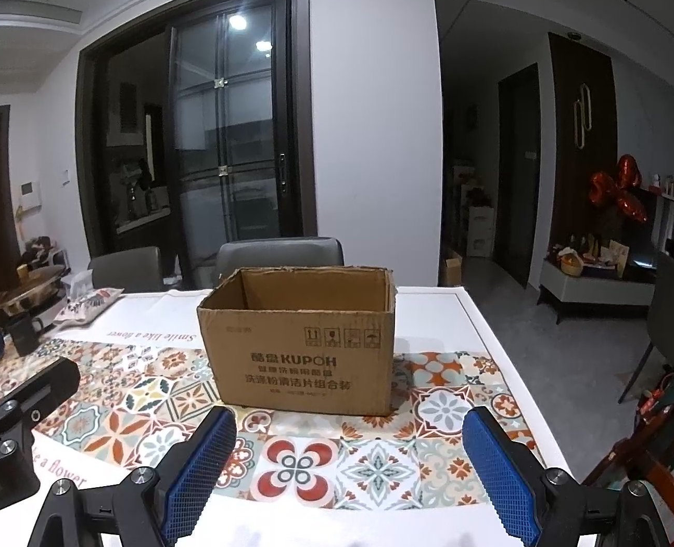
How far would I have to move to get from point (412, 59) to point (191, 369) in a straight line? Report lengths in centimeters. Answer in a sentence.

Measured in 3D, the distance from point (412, 59) to point (191, 369) is 150 centimeters.

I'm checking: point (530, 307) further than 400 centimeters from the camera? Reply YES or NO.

NO

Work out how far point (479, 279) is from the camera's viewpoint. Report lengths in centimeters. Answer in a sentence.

From the viewpoint of this photo, point (479, 279) is 281 centimeters away.

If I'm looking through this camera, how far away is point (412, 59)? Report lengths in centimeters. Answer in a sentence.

The distance between the lens and point (412, 59) is 123 centimeters.

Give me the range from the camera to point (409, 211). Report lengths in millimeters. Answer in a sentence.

Relative to the camera, point (409, 211) sits at a depth of 1481 millimeters.

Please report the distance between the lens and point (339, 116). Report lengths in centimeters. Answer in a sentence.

The estimated depth of point (339, 116) from the camera is 136 centimeters.

